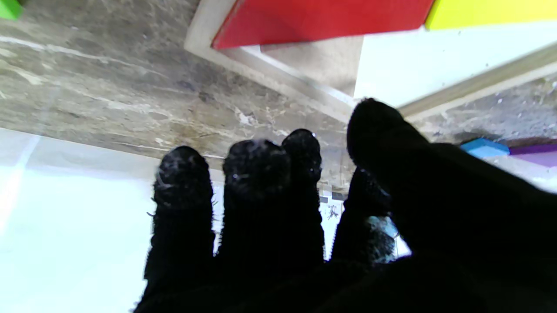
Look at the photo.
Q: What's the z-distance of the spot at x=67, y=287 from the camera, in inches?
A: around 10.3 inches
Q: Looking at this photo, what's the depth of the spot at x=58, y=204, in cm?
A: around 28.2 centimetres
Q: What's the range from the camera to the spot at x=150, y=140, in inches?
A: around 11.1 inches
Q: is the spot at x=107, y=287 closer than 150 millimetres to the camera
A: no
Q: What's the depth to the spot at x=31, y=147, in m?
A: around 0.287 metres
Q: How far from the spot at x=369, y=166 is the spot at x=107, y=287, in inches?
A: around 13.5 inches
